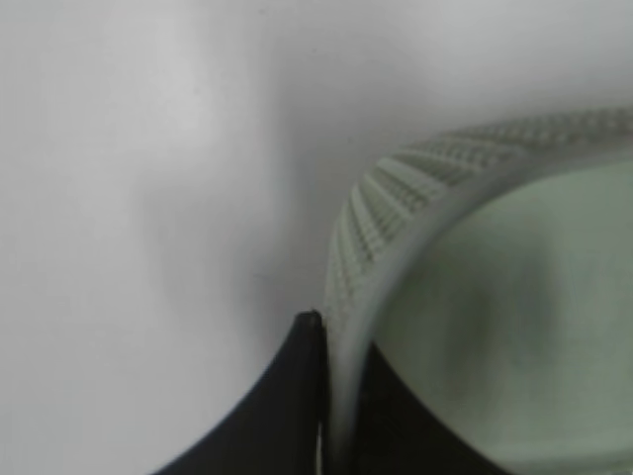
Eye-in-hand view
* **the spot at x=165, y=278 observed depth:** 0.205 m.
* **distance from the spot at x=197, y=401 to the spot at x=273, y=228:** 0.092 m.
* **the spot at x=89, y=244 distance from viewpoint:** 0.196 m.
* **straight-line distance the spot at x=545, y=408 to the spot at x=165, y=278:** 0.158 m.
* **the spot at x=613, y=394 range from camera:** 0.185 m.
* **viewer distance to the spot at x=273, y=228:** 0.205 m.
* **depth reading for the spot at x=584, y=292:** 0.178 m.
